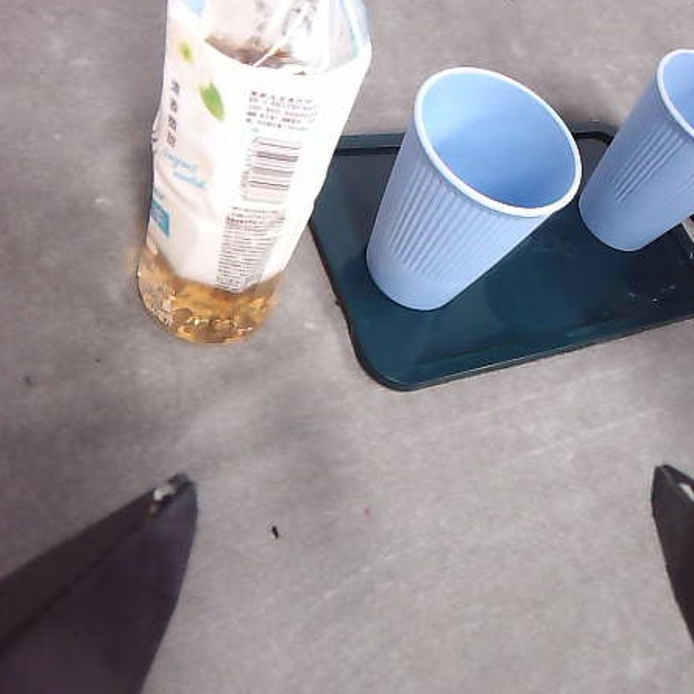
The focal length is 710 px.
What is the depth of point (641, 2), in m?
0.643
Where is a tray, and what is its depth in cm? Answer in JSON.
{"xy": [565, 292], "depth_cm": 43.4}
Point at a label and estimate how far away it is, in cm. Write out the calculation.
Pixel: (247, 136)
Edge pixels: (162, 100), (327, 164)
Apparent size = √((327 - 162)² + (164 - 100)²) = 177 px
Physical size ≈ 5.7 cm
Distance from the camera = focal length × physical size / apparent size = 710 × 5.7 / 177 = 22.9 cm
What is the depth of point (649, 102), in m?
0.398
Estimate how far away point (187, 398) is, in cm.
32.1
